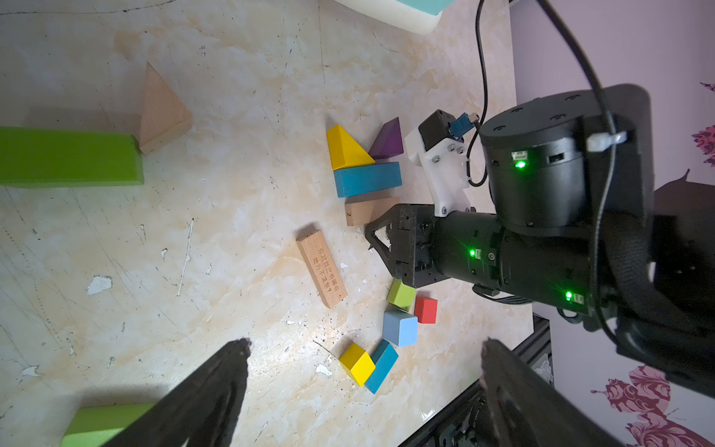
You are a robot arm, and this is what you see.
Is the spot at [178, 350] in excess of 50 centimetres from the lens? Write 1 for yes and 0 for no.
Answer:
0
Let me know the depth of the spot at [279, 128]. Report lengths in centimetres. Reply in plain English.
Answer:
The spot at [279, 128] sits 25.0 centimetres from the camera.
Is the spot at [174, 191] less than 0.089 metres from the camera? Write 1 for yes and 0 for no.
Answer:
0
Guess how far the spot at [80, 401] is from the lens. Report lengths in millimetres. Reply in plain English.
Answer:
Along the camera's viewing axis, the spot at [80, 401] is 168 millimetres out.
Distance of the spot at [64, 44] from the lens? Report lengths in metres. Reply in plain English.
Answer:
The range from the camera to the spot at [64, 44] is 0.168 metres.
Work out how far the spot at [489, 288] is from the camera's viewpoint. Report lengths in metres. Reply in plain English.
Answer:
The distance from the camera to the spot at [489, 288] is 0.195 metres.
